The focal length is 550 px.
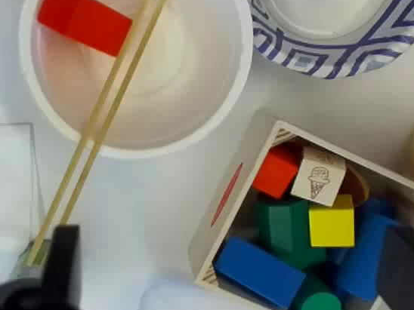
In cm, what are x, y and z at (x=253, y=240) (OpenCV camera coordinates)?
(3.7, 7.1, 46.5)

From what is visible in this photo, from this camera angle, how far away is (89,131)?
1.241ft

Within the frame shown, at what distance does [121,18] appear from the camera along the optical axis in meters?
0.390

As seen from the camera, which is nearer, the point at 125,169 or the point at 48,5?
the point at 48,5

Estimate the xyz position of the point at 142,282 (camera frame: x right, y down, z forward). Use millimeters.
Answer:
(-56, 110, 471)

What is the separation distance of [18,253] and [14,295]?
1.198ft

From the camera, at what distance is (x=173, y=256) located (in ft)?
1.541

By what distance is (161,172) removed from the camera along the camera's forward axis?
0.453 meters

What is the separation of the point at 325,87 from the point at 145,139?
14.8 cm

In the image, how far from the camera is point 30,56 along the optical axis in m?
0.367

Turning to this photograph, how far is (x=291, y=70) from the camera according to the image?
44.6cm

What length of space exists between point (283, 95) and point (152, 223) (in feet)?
0.483

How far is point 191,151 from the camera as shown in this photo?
45.3 cm

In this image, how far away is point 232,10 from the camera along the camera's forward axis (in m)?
0.372

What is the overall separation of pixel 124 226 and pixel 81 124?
11.1 centimetres

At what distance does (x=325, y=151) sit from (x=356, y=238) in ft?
0.234

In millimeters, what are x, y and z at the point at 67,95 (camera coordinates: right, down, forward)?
(-101, -43, 394)

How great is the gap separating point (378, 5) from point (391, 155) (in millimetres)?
117

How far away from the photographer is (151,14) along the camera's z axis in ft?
1.360

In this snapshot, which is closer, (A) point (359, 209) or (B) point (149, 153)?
(B) point (149, 153)
